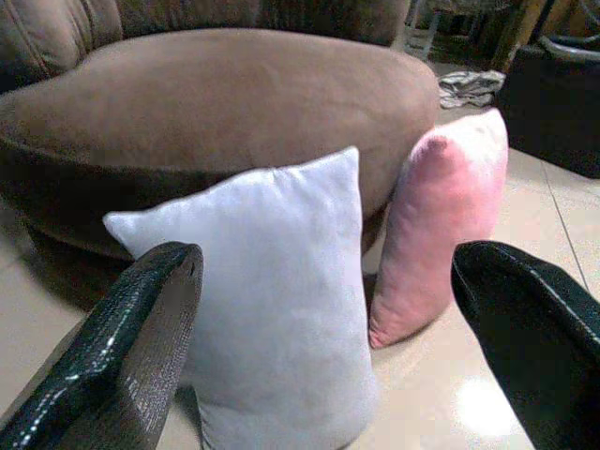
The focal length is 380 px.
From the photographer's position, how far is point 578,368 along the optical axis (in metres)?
0.06

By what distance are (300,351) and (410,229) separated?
274 millimetres

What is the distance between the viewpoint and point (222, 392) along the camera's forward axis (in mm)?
426

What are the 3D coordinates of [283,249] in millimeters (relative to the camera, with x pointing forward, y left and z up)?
(392, 17, -29)

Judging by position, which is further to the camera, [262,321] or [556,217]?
[556,217]

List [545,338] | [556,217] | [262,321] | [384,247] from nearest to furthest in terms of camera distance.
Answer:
[545,338]
[262,321]
[384,247]
[556,217]

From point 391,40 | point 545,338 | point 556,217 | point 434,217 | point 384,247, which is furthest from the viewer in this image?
point 556,217

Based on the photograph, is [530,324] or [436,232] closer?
[530,324]

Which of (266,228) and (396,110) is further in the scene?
(396,110)

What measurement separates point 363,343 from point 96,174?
1.228 feet

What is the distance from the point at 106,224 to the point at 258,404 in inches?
9.95

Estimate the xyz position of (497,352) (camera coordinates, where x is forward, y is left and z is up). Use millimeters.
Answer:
(86, -45, -30)

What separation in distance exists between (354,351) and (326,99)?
0.33 metres

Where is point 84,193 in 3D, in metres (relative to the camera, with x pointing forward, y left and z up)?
(0.457, 0.258, 0.033)

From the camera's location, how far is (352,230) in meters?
0.44

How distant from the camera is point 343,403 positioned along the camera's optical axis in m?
0.47

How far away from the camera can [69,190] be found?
0.46 m

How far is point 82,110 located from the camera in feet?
1.48

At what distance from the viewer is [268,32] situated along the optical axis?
0.77 m

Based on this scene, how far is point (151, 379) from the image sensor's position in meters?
0.07

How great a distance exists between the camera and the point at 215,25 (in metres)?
0.84

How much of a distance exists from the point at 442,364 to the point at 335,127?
46.8cm

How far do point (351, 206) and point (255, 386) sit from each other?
22.5 centimetres
